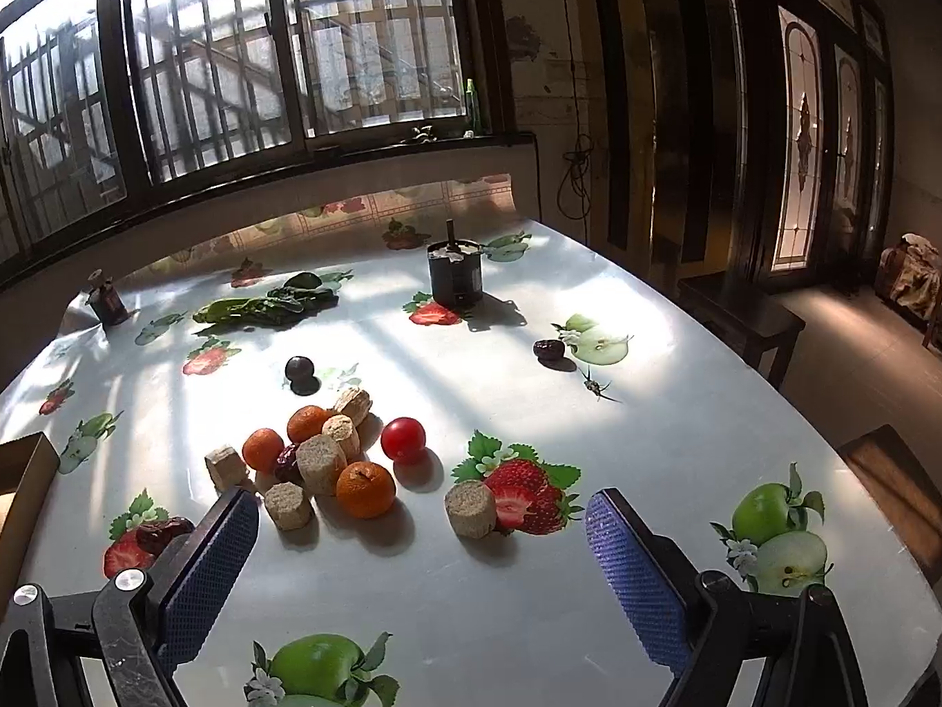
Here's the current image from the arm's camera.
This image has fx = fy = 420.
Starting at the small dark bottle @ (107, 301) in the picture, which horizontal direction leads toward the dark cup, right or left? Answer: right
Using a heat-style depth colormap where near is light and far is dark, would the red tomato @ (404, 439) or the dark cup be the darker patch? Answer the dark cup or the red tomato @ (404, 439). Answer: the dark cup
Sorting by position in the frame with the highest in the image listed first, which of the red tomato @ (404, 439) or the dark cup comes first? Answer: the dark cup
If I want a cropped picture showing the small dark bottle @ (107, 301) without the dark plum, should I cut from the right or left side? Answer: right
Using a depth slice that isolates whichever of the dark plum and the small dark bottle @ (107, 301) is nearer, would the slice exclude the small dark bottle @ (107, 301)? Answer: yes
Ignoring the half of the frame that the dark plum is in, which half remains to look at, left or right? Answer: right
